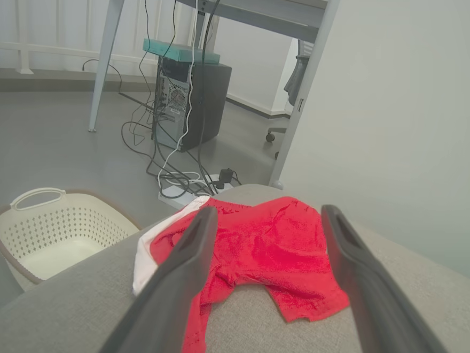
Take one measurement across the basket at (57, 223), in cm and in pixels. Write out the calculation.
True size ≈ 24.7 cm
Edge pixels: (1, 254), (103, 200)
Size in pixels = √((103 − 1)² + (254 − 200)²) = 115 px
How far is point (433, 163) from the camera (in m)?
0.634
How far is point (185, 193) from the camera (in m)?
1.068
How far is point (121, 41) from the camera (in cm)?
214.5
